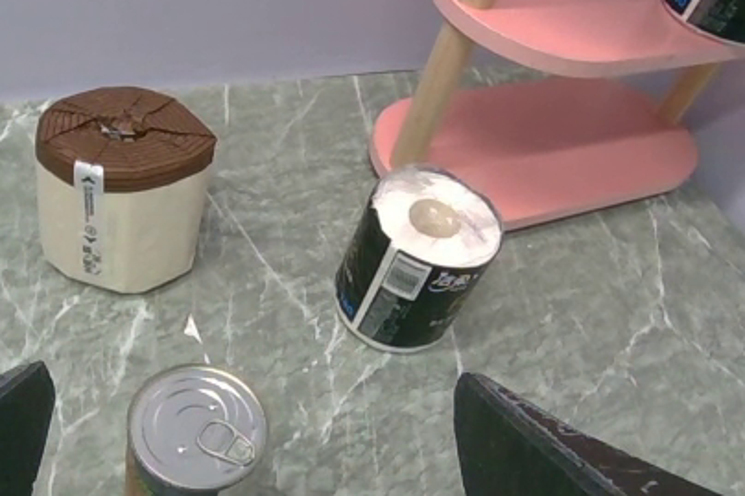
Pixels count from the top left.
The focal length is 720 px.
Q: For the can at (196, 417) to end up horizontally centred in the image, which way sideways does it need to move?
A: right
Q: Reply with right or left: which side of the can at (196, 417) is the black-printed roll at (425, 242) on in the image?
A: right
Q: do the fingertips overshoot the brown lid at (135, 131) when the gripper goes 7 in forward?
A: nope
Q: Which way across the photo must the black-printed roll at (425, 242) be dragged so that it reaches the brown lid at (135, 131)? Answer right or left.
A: left
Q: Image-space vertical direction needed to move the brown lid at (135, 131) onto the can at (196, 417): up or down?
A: down
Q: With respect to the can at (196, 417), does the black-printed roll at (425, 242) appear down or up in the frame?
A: up
